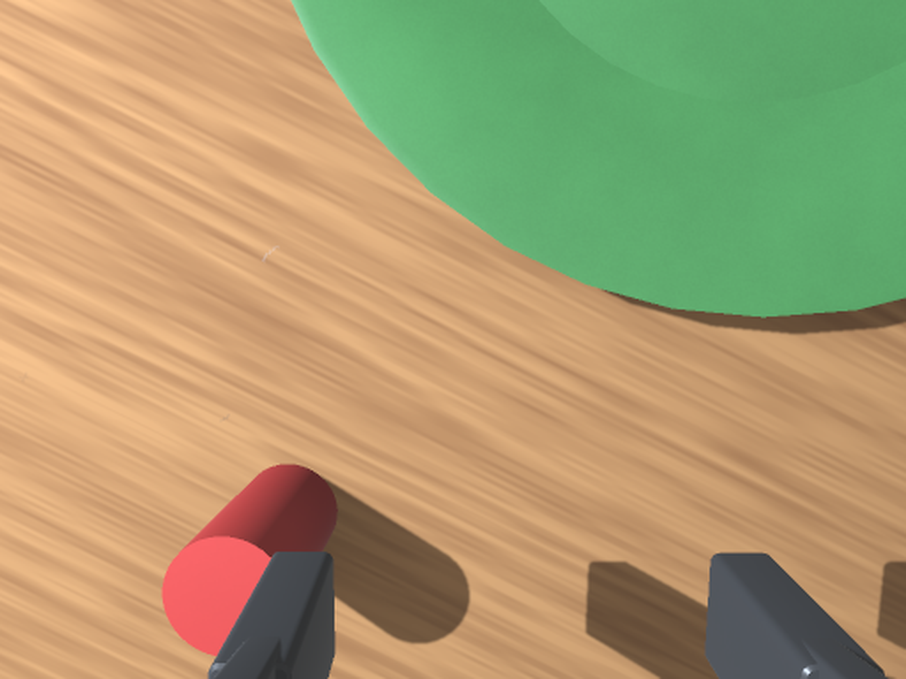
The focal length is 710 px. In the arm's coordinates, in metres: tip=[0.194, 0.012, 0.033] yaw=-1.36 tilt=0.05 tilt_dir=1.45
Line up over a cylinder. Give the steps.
Cylinder: pixel (245, 550)
Spot straight below the gripper: (506, 464)
Error right in the image ≈ -0.059 m
Error up in the image ≈ -0.005 m
Image right, in the arm's axes = (cos(yaw), sin(yaw)) = (cos(-1.36), sin(-1.36)) = (0.209, -0.978)
Image up, in the arm's axes = (-sin(yaw), cos(yaw)) = (0.978, 0.209)
Move = error right × image right + error up × image up = -0.059 × (0.209, -0.978) + (-0.005) × (0.978, 0.209) = (-0.017, 0.057) m
Target = tip + move = (0.194, 0.012) + (-0.017, 0.057) = (0.177, 0.069) m
Distance to move = √((-0.017)² + 0.057²) = 0.059 m
Lined up before moving (within 0.02 m)? 0.059 ≥ 0.02, so no
